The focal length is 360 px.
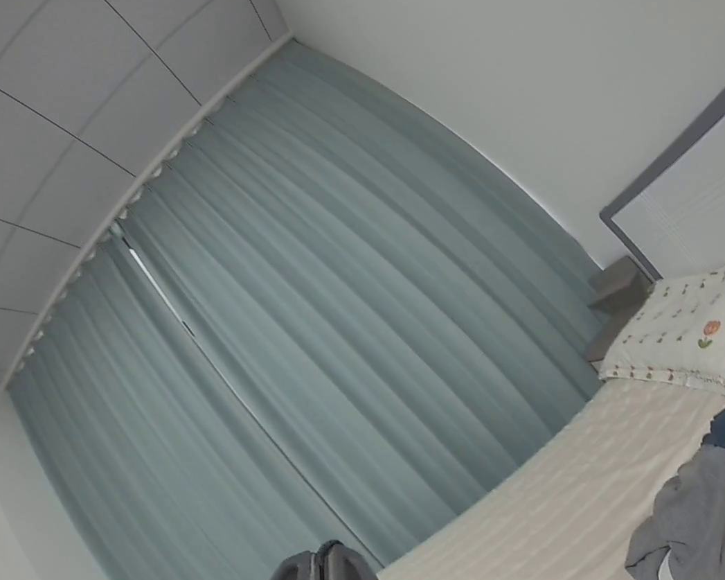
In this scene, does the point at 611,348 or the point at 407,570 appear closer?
the point at 407,570

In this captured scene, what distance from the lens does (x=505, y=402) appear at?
1.486 metres

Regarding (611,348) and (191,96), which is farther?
(191,96)

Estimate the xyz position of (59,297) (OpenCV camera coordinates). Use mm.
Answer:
(-2073, -47, 1969)

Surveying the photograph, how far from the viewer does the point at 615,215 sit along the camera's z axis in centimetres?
124.3

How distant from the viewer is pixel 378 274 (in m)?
1.700

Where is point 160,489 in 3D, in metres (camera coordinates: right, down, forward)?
(-1.122, 1.079, 1.583)

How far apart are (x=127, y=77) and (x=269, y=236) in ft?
3.847

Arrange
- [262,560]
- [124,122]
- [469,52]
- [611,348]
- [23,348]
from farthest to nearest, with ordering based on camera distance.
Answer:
[23,348] → [124,122] → [262,560] → [469,52] → [611,348]

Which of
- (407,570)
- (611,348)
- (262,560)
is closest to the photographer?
(407,570)

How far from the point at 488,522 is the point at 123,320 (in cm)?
212.7

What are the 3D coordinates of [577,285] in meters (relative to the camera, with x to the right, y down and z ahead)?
(1.003, -0.056, 1.582)

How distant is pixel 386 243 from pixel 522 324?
723mm

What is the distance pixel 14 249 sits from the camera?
5.031 feet

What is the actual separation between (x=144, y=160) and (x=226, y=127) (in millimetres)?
554

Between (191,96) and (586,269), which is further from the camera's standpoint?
(191,96)

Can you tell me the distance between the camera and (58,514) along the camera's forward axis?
5.096 ft

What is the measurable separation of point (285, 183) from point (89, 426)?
6.246 ft

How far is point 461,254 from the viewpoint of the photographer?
5.496 feet

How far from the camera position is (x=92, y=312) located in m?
1.917

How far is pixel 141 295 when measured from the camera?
187.3 cm

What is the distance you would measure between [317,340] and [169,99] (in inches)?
65.20

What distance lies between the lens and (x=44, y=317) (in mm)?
1952
